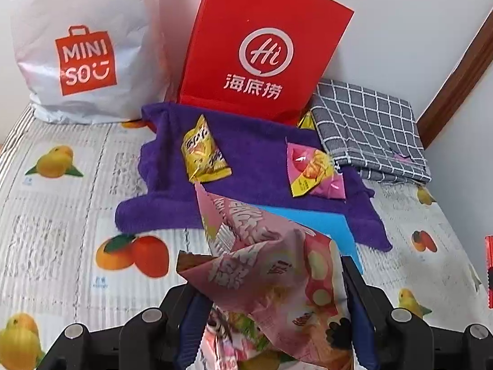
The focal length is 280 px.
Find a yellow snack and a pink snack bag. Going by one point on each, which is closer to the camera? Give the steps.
Yellow snack: pixel (206, 164), depth ~ 35.6 cm
Pink snack bag: pixel (274, 269), depth ~ 8.5 cm
Compare the depths: 8.5 < 35.6
Closer: pink snack bag
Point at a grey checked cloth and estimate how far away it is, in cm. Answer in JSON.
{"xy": [369, 129], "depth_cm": 57.2}
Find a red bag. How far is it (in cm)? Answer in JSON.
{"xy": [266, 36], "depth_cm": 36.3}
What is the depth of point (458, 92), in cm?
62.4
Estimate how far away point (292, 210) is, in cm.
31.6
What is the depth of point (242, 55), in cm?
38.0
